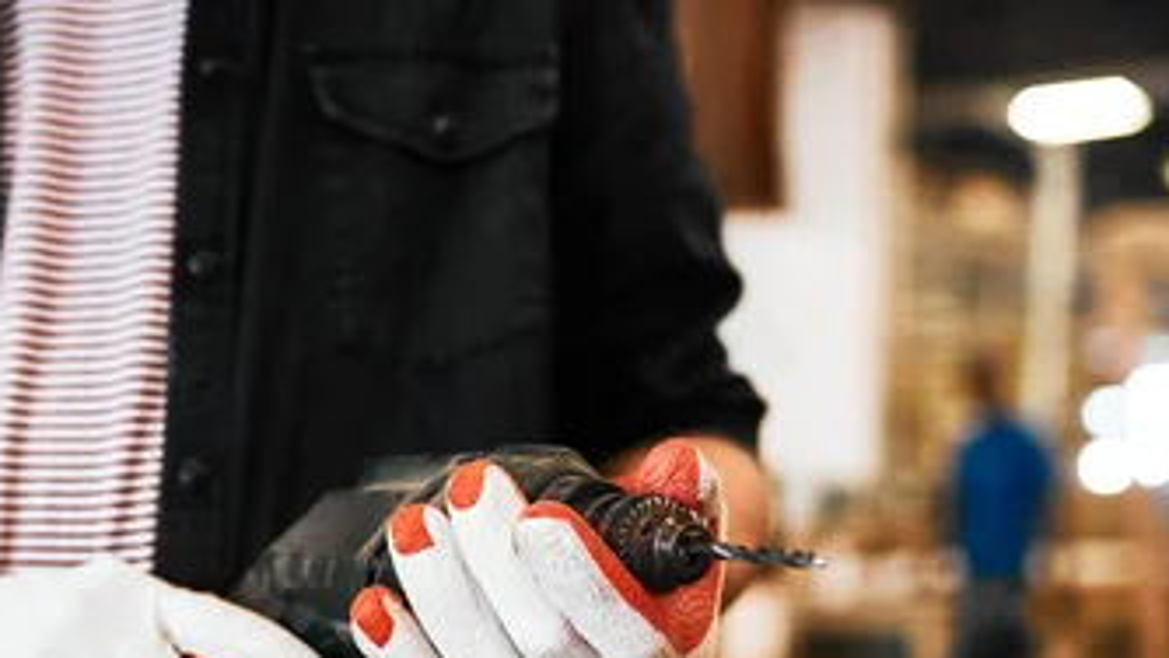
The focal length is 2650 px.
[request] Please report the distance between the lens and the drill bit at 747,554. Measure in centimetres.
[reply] 93 cm
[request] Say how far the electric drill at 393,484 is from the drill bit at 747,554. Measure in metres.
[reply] 0.18 m
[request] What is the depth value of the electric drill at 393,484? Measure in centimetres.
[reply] 106 cm
